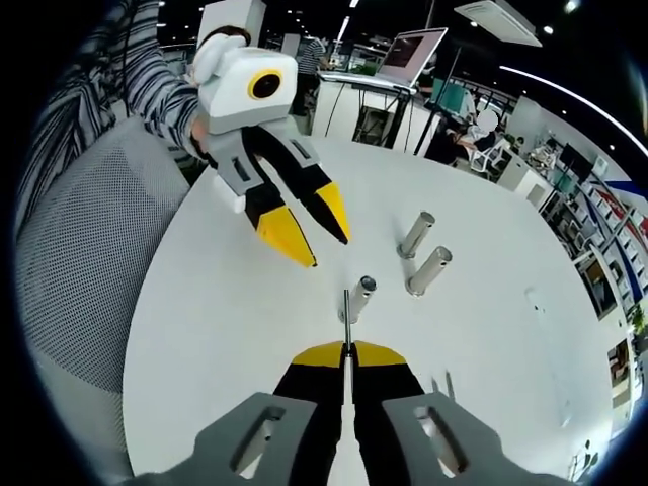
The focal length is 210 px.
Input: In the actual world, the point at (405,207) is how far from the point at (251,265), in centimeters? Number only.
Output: 25.8
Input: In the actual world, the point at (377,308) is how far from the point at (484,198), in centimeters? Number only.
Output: 49.4
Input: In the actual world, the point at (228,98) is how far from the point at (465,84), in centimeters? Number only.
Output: 567.0
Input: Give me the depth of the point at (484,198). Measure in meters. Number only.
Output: 0.479
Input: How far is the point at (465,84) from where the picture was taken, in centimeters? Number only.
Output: 317.6
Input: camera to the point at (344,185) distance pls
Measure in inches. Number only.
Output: 13.7
